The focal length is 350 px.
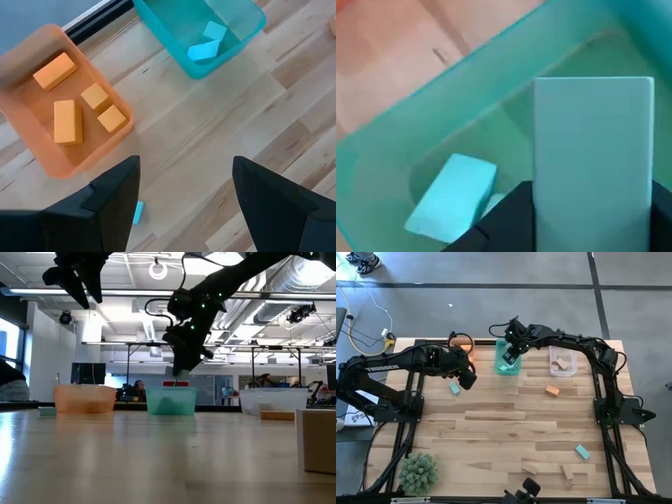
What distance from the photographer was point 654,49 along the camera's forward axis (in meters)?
0.20

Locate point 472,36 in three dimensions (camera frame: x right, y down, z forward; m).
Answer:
(-0.020, -0.060, 0.243)

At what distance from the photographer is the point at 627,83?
3.23 inches

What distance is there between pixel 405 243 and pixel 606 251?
0.14m

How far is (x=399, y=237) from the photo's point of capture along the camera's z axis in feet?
0.65

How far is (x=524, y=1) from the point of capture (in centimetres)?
24.3

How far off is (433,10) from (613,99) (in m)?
0.20

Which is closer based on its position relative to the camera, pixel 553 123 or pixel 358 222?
pixel 553 123

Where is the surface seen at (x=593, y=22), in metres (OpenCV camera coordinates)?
(0.059, -0.068, 0.222)

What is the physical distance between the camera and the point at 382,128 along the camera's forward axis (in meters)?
0.18

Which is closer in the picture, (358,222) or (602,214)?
(602,214)

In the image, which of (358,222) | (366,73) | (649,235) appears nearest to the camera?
(649,235)

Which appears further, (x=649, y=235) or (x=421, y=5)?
(x=421, y=5)

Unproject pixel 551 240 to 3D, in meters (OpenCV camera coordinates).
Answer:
(0.012, 0.029, 0.086)

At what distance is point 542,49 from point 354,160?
0.399 ft

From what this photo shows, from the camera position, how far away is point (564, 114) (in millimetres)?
85

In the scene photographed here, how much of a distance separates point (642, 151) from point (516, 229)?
0.04 m

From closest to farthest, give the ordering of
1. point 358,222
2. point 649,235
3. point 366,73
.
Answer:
1. point 649,235
2. point 358,222
3. point 366,73

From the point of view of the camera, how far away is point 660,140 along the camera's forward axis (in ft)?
0.68

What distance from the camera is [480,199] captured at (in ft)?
0.65

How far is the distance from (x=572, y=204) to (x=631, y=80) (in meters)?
0.03

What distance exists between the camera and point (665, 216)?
7.5 cm

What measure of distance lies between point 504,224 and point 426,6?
0.21 metres
